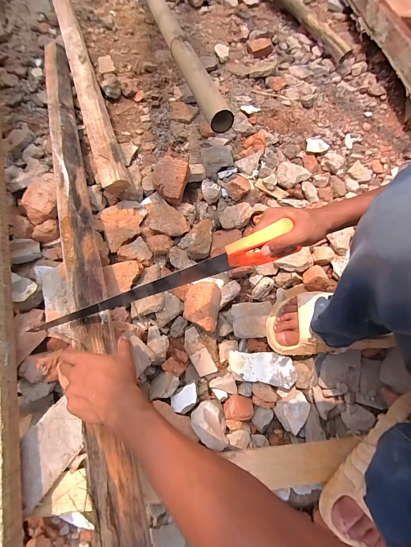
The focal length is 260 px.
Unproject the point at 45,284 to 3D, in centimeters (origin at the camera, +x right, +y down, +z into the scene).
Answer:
(-33.5, 2.2, 53.5)

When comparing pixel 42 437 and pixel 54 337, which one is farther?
pixel 54 337

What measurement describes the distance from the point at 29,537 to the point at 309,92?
1.28m

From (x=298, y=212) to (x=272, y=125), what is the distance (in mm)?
557

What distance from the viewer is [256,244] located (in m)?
0.37

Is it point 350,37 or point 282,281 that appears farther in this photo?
point 350,37

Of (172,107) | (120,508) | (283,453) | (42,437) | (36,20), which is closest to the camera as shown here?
(120,508)

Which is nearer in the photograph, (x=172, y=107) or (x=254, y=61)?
(x=172, y=107)

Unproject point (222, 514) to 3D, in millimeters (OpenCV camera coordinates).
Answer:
(14, 201, 229)

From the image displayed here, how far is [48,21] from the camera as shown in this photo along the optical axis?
0.88m

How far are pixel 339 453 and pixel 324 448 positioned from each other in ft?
0.08

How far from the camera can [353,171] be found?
0.75 meters

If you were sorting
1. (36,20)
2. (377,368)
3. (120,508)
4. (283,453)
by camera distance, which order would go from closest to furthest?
(120,508), (283,453), (377,368), (36,20)

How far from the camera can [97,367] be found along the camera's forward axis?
37.4cm

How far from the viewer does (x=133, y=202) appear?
2.104 feet

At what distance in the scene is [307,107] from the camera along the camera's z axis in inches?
32.29

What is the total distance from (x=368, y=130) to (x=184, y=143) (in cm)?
57.2

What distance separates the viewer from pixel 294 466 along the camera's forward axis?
1.538 feet

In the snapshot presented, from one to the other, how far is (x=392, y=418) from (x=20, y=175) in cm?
93.1

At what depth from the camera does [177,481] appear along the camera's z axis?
25.8cm

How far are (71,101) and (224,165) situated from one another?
466mm

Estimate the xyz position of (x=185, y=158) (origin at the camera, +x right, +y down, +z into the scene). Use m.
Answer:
(-0.058, -0.333, 0.738)

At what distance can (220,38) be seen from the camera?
95.0 cm
